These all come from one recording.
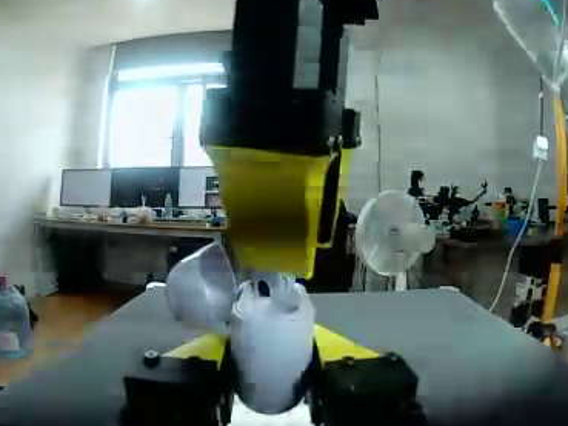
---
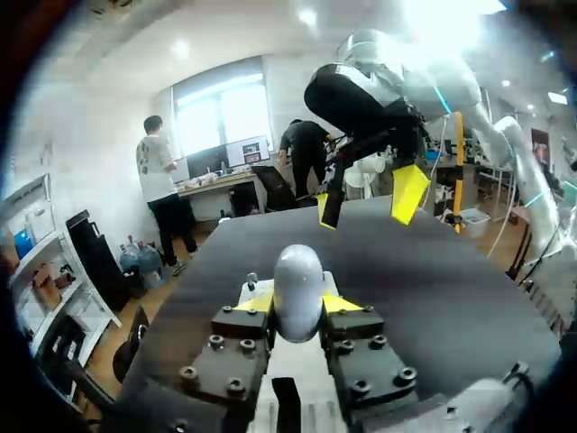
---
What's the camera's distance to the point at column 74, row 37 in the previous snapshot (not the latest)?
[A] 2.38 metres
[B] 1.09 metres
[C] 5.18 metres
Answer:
A
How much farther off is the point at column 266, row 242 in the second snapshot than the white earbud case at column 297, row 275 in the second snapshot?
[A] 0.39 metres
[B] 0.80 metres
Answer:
A
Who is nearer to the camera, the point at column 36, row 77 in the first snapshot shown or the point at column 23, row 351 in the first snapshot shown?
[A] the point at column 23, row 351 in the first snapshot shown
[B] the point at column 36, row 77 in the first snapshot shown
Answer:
A
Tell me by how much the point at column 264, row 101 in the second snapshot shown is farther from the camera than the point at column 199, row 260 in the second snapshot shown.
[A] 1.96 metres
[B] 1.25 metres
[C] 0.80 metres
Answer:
A
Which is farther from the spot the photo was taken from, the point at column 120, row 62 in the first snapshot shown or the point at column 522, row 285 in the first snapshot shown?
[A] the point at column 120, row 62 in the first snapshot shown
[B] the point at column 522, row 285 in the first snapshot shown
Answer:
A
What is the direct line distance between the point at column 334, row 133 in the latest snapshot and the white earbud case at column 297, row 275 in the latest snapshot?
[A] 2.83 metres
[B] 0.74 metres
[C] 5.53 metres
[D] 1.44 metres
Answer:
A
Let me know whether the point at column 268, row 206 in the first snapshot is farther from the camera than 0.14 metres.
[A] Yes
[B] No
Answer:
B
